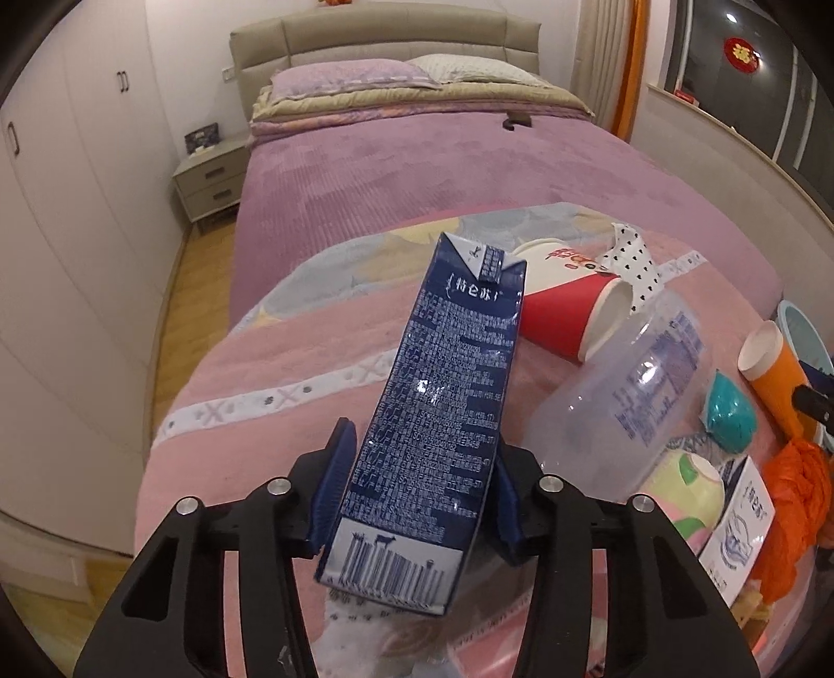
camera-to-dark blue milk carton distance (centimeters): 8
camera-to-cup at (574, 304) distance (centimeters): 14
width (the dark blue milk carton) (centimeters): 4
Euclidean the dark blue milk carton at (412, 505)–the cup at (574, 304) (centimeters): 12
